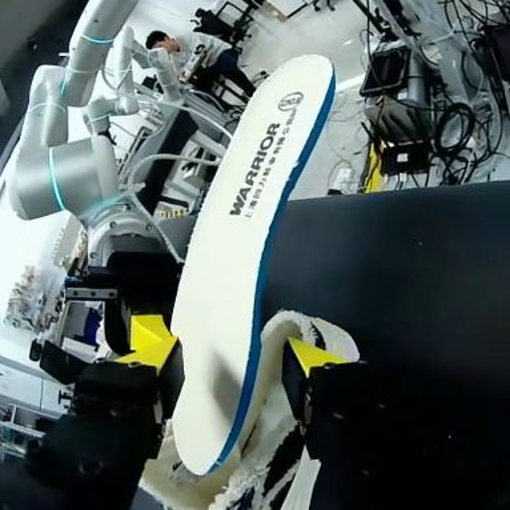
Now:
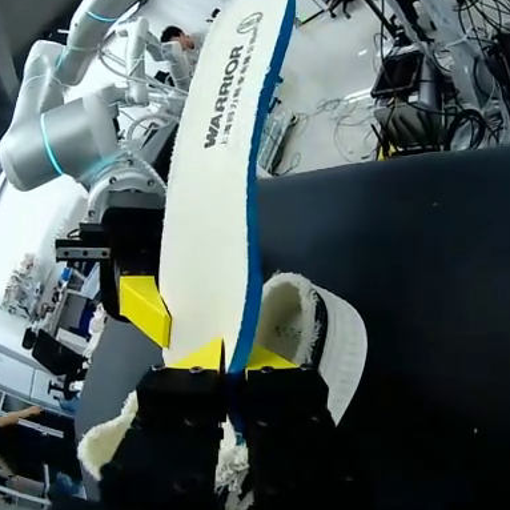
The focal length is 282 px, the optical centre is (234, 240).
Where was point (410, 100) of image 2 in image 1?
[399, 98]
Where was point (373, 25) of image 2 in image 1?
[358, 20]
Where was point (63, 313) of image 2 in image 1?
[67, 322]
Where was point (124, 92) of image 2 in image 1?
[114, 103]
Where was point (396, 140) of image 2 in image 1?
[386, 136]
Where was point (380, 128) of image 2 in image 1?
[370, 125]
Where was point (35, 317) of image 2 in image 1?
[39, 328]
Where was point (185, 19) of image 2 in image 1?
[169, 21]
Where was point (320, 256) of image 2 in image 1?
[318, 285]
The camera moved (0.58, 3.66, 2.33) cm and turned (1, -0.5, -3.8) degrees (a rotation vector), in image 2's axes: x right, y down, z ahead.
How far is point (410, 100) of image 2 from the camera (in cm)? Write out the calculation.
Match in image 1: (399, 98)
Lens distortion: too large to triangulate
Estimated depth ≈ 71.4 cm
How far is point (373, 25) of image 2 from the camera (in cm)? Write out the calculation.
Match in image 1: (358, 20)
Lens distortion: too large to triangulate
Estimated depth ≈ 173.7 cm
